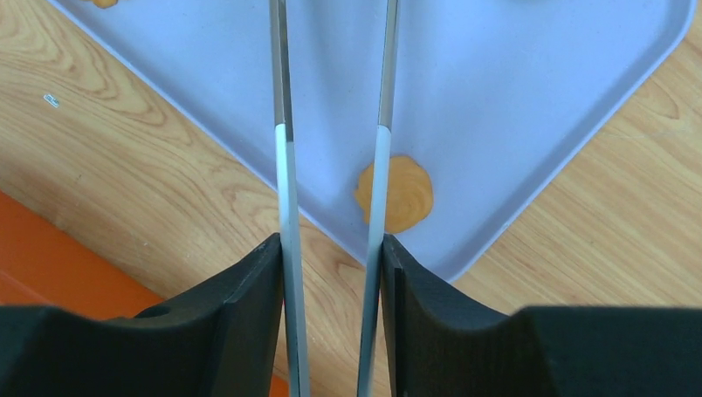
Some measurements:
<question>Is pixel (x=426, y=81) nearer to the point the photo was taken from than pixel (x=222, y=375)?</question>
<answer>no</answer>
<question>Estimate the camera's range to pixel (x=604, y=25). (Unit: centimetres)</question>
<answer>~19.5cm</answer>
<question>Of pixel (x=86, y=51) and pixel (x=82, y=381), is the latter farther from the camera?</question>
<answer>no</answer>
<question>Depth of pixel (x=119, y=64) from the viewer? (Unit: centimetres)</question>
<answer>~20.0cm</answer>
